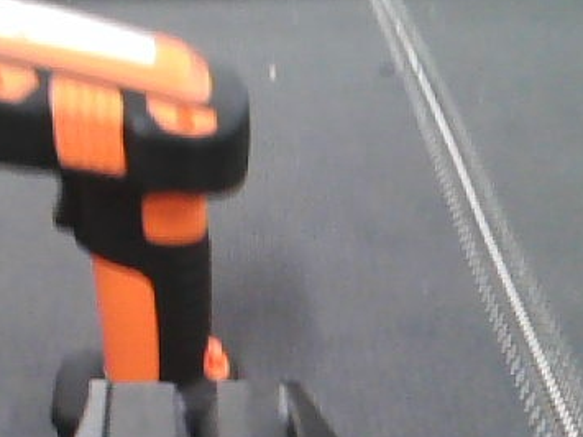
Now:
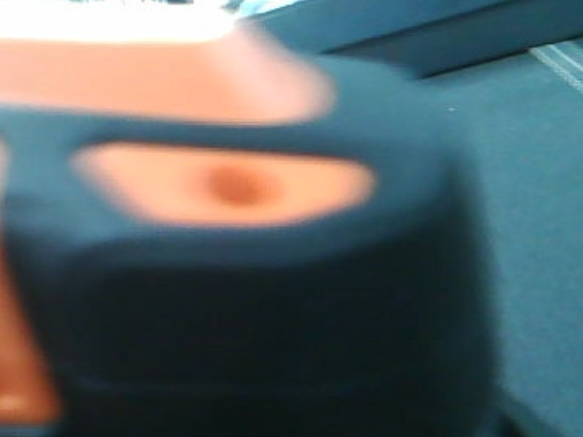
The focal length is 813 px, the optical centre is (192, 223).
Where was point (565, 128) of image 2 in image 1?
[362, 53]
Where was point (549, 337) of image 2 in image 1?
[306, 187]
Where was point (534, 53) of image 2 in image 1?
out of view
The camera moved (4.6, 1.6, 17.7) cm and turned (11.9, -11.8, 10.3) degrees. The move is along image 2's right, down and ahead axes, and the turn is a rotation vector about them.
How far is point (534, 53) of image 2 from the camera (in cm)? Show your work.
In image 1: out of view, so can't triangulate
Depth by eye: about 61.8 cm
